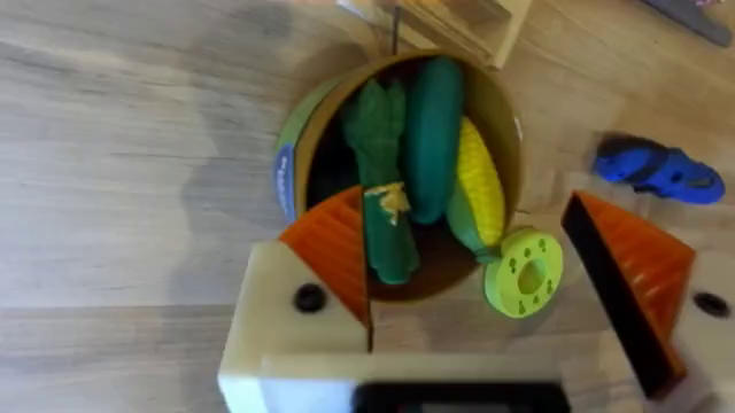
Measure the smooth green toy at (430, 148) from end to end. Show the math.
Real size ~ 8.9 cm
Edge pixels: (422, 222), (440, 57)
Size in pixels = sqrt((440 - 422)**2 + (222 - 57)**2) = 166 px
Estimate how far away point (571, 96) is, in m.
0.405
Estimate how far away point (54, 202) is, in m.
0.233
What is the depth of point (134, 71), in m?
0.240
